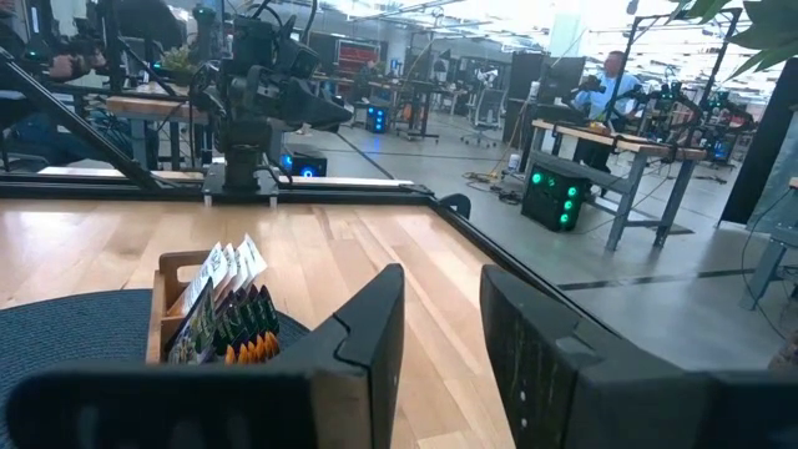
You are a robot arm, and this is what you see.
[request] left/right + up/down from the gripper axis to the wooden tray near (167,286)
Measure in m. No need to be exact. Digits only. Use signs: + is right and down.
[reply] [-0.22, 0.13]
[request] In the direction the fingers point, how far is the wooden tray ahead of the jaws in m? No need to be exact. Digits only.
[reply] 0.23
